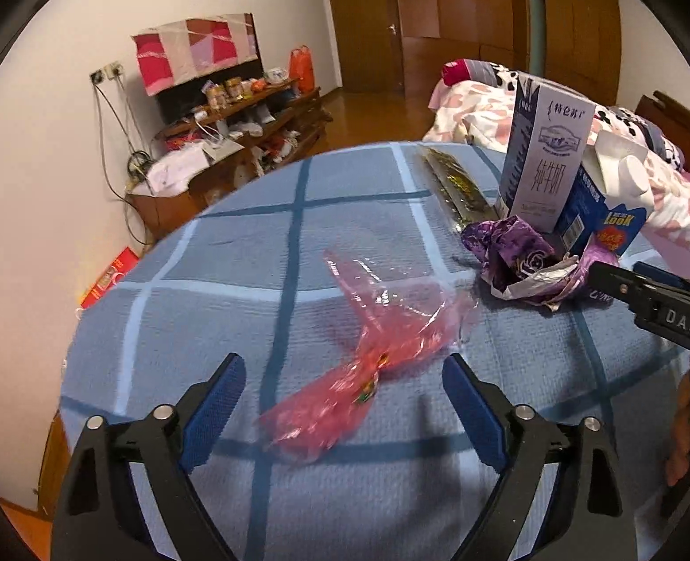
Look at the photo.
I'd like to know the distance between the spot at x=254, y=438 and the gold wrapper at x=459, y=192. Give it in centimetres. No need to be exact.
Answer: My estimate is 24 centimetres.
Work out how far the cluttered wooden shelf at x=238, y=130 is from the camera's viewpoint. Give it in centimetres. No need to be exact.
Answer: 109 centimetres.
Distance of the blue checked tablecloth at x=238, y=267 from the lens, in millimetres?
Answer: Its depth is about 198 millimetres.
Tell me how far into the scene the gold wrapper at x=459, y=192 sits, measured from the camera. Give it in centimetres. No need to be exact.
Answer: About 22 centimetres.
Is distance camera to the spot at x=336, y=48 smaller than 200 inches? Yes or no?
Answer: Yes
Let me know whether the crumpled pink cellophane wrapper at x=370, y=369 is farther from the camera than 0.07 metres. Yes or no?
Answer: Yes
